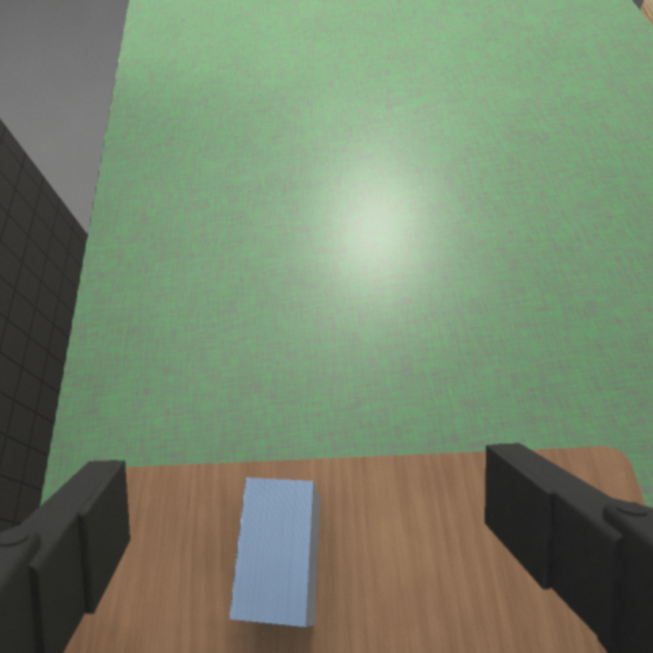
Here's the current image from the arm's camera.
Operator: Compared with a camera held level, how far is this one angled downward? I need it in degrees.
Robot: Roughly 60°.
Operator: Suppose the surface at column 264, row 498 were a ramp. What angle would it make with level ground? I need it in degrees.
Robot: Roughly 0°.
